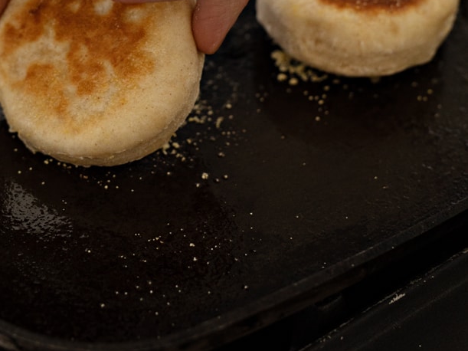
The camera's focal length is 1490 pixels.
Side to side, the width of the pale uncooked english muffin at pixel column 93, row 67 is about 8.0 centimetres.
